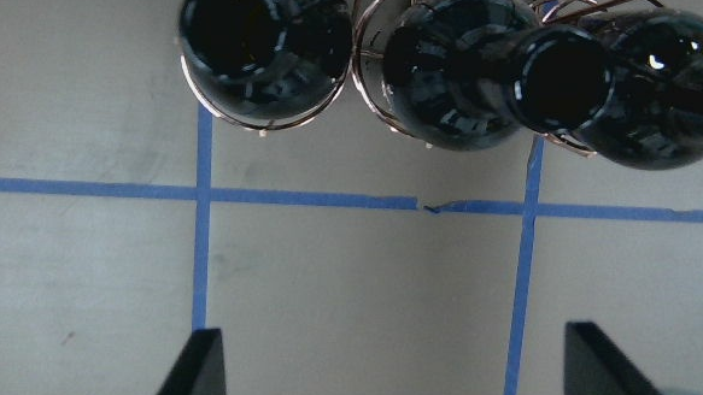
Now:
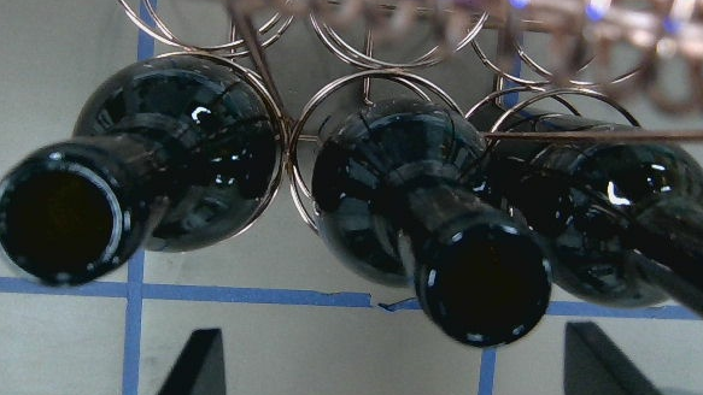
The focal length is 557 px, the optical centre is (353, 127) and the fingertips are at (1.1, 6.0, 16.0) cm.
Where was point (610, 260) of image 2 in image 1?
[652, 122]
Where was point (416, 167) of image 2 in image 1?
[482, 31]
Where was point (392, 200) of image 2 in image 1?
[464, 61]
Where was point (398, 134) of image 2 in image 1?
[461, 12]
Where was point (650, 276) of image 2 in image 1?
[692, 129]
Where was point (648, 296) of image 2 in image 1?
[689, 152]
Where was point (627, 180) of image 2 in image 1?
[666, 51]
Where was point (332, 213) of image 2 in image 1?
[405, 87]
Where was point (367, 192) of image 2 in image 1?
[437, 62]
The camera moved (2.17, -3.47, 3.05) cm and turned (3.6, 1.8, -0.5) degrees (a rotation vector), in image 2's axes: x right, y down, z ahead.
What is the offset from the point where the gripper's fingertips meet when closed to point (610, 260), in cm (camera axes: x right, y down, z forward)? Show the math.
Match in image 1: (652, 122)
Lens distortion: small
Without the rotation = (652, 122) rotated by (-3.6, -1.8, 0.5) degrees = (630, 159)
Parallax in y = 159 - 260 = -101 px
Pixels from centre = 159 - 127 = 32 px
Depth = (focal length · move down - pixels from centre · move ahead) / parallax = (557 · (-3.47) - 32 · 3.05) / (-101) = (-1932.79 - 97.6) / (-101) = -2030.39 / (-101) = 20.1 cm
Right of the camera = (x - centre x) · depth / focal length = (610 - 353) · 20.1 / 557 = 9.3 cm
Down from the camera = (y - centre y) · depth / focal length = (260 - 127) · 20.1 / 557 = 4.8 cm
Offset = (right, down, depth) - fingertips = (9.3, 4.8, 20.1) - (1.1, 6.0, 16.0) = (8.2, -1.2, 4.1) cm
Between the fingers? no
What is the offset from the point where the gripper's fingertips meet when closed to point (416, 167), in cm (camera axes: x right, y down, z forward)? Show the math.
Match in image 1: (482, 31)
Lens distortion: small
Without the rotation = (482, 31) rotated by (-3.6, -1.8, 0.5) degrees = (463, 68)
Parallax in y = 68 - 167 = -99 px
Pixels from centre = 68 - 127 = -59 px
Depth = (focal length · move down - pixels from centre · move ahead) / parallax = (557 · (-3.47) - (-59) · 3.05) / (-99) = (-1932.79 - (-179.95)) / (-99) = -1752.84 / (-99) = 17.7 cm
Right of the camera = (x - centre x) · depth / focal length = (416 - 353) · 17.7 / 557 = 2.0 cm
Down from the camera = (y - centre y) · depth / focal length = (167 - 127) · 17.7 / 557 = 1.3 cm
Offset = (right, down, depth) - fingertips = (2.0, 1.3, 17.7) - (1.1, 6.0, 16.0) = (0.9, -4.7, 1.7) cm
Between the fingers? no
